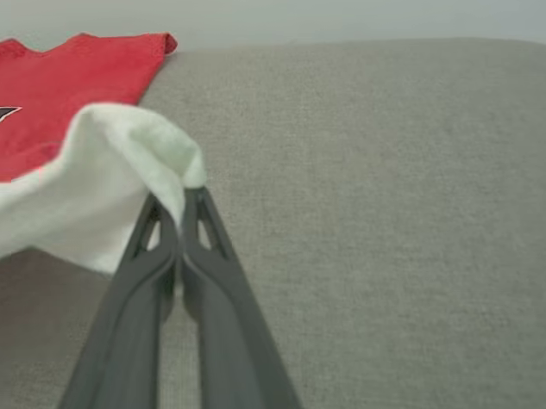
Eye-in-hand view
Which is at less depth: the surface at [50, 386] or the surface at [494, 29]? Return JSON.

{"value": "surface at [50, 386]"}

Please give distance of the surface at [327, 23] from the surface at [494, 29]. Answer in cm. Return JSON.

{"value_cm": 20.1}

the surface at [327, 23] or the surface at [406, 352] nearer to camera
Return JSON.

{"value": "surface at [406, 352]"}

